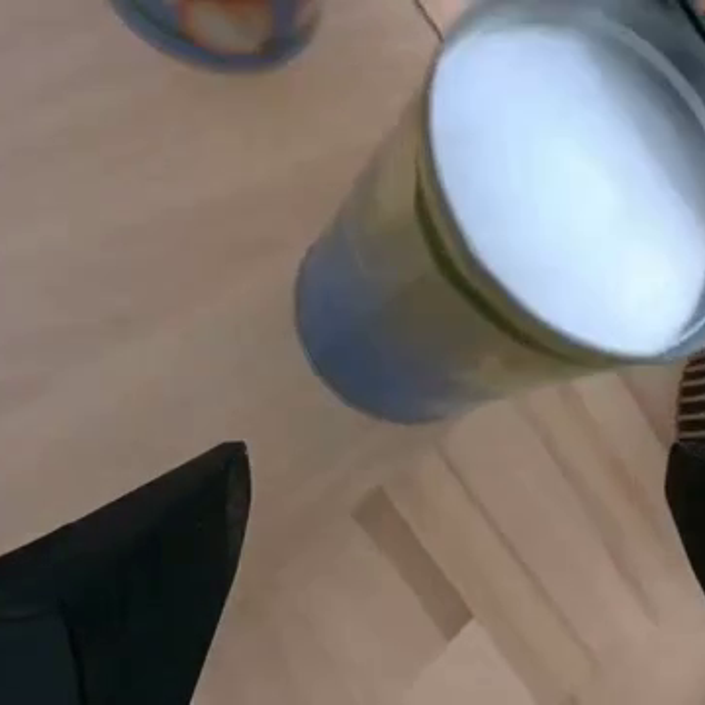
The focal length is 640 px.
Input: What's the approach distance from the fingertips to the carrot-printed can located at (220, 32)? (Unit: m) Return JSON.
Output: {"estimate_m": 0.091}
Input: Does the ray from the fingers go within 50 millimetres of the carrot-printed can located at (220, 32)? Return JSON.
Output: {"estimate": false}
